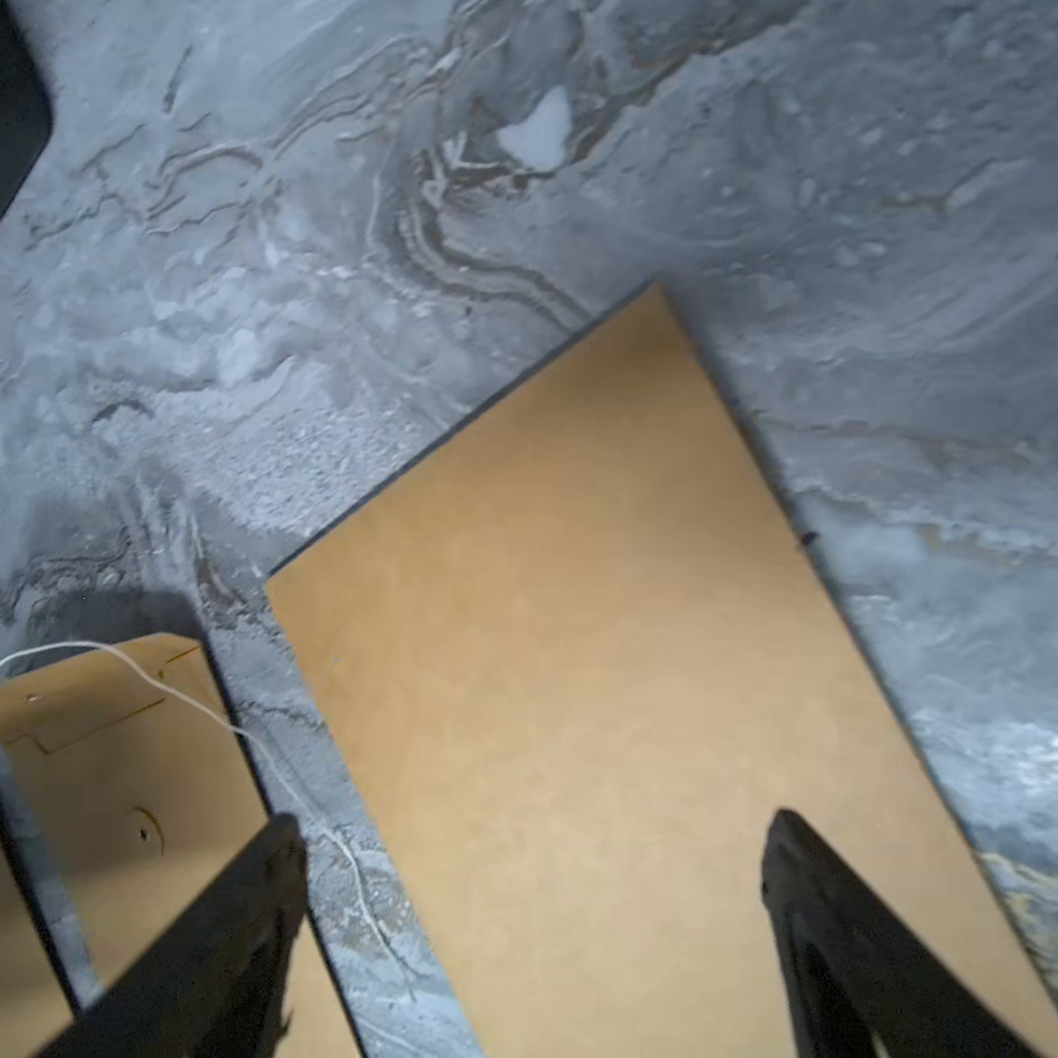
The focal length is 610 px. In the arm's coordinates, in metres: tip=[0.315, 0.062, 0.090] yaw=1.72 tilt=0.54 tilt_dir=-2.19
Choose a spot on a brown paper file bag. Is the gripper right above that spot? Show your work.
Brown paper file bag: at (585, 668)
Going straight down, the gripper lands at: (656, 670)
Error right in the picture ~ -0.021 m
Error up in the picture ~ -0.003 m
Picture right, in the arm's axes = (cos(yaw), sin(yaw)) = (cos(1.72), sin(1.72)) = (-0.149, 0.989)
Picture up, in the arm's axes = (-sin(yaw), cos(yaw)) = (-0.989, -0.149)
Move = error right * picture right + error up * picture up = -0.021 * (-0.149, 0.989) + (-0.003) * (-0.989, -0.149) = (0.006, -0.020) m
New position = tip + move = (0.315, 0.062) + (0.006, -0.020) = (0.321, 0.042) m
Length of the move = sqrt(0.006**2 + (-0.020)**2) = 0.021 m
Lined up (within 0.02 m)? 0.021 >= 0.02, so no
